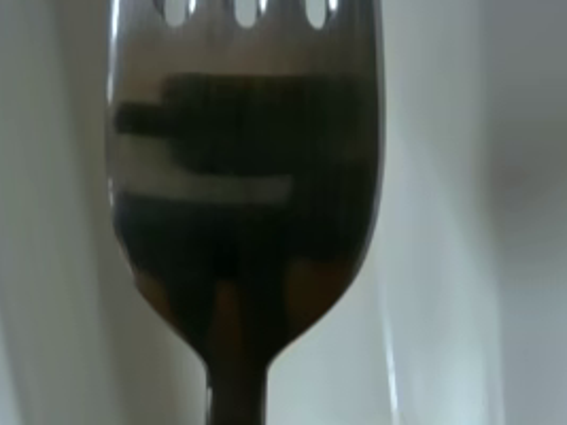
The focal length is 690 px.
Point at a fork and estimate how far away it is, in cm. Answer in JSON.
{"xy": [245, 126], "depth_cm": 8.3}
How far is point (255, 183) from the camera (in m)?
0.08
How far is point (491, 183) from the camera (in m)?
0.14
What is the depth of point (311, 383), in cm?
19.2
